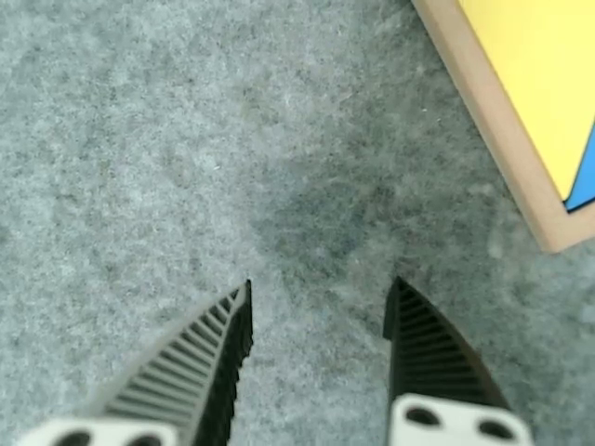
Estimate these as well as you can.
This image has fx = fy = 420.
Quick one: depth of the tray seen at (484, 102)?
[A] 32 centimeters
[B] 13 centimeters
[C] 20 centimeters
[D] 8 centimeters
=> B
What depth would a depth sensor at the camera report for the yellow triangle seen at (540, 74)?
[A] 12 centimeters
[B] 23 centimeters
=> A
Compute the depth of point (591, 278) in camera coordinates.
[A] 13 centimeters
[B] 7 centimeters
[C] 25 centimeters
[D] 4 centimeters
=> A
So is point (431, 328) further from the camera than 20 centimeters, would you say?
[A] Yes
[B] No
=> B
Is point (428, 206) in excess of 7 centimeters from the lens?
[A] Yes
[B] No
=> A
Could you check if point (178, 278) is closer to the camera than 40 centimeters?
[A] Yes
[B] No
=> A
